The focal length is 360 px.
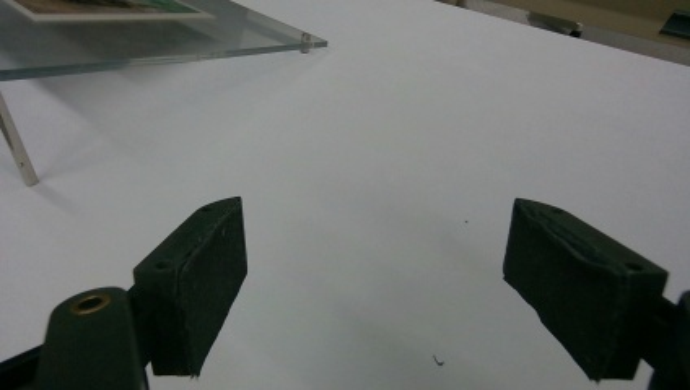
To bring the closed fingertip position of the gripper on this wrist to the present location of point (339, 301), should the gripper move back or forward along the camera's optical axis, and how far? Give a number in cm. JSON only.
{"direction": "forward", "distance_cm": 4.3}

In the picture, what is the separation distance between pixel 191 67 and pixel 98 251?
0.584 feet

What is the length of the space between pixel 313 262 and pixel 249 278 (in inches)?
1.17

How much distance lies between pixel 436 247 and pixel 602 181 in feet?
0.409

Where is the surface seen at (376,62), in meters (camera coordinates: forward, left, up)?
(0.307, -0.028, 0.115)

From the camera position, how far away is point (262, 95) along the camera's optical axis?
0.264 meters

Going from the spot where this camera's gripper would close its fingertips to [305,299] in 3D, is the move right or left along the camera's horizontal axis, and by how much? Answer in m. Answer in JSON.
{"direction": "left", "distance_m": 0.026}

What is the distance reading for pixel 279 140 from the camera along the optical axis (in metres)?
0.229

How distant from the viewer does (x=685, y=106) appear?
28.1cm

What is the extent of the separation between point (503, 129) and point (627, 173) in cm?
7.9

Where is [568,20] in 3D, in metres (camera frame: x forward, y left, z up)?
(1.183, -0.756, 0.589)

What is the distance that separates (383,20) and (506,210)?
26.3 centimetres

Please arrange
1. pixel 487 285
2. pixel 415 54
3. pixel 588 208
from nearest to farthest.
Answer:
1. pixel 487 285
2. pixel 588 208
3. pixel 415 54

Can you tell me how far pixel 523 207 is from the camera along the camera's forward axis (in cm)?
8.9

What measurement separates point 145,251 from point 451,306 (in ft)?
0.474

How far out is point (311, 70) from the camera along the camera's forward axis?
292 millimetres

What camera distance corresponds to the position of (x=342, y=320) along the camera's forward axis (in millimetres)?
149

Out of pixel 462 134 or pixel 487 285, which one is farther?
pixel 462 134

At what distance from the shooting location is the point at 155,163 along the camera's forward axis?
0.209 meters

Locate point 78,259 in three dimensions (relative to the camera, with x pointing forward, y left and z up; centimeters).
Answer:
(16.3, 12.3, -3.0)

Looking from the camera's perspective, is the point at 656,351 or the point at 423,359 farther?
the point at 423,359

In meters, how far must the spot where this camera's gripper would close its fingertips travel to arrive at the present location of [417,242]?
0.074

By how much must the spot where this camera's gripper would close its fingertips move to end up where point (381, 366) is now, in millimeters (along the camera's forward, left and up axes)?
(25, -6, -61)

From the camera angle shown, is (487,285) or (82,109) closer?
(487,285)

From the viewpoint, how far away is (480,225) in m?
0.189

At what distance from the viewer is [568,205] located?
0.202m

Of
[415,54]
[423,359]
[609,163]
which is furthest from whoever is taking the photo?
[415,54]
